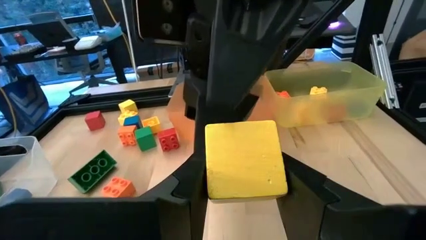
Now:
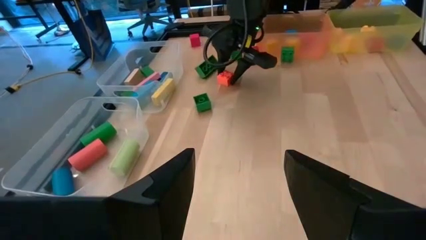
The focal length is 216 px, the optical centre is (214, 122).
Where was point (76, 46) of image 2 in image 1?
[2, 116]
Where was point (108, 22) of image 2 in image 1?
[46, 86]
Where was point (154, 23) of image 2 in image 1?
[100, 84]
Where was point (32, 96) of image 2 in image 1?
out of view
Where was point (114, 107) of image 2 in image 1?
out of view
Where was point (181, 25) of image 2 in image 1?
[84, 98]
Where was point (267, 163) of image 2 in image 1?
out of view
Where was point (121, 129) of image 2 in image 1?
out of view
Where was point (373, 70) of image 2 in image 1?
[343, 153]
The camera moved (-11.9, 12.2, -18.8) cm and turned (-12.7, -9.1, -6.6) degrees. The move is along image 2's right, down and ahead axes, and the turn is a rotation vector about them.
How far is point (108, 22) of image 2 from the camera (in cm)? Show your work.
In image 1: (46, 86)
Lens distortion: small
Without the rotation = (46, 86) rotated by (12.7, 9.1, 6.6) degrees = (94, 24)
Parallax in x = 94 - 108 = -14 px
Pixels from centre = 94 - 214 = -120 px
Depth = (focal length * move right - pixels from centre * move ahead) / parallax = (216 * (-11.9) - (-120) * (-18.8)) / (-14) = (-2570.4 - 2256) / (-14) = -4826.4 / (-14) = 344.7 cm
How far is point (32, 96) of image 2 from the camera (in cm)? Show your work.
In image 1: out of view, so can't triangulate
Estimated depth: about 235.3 cm
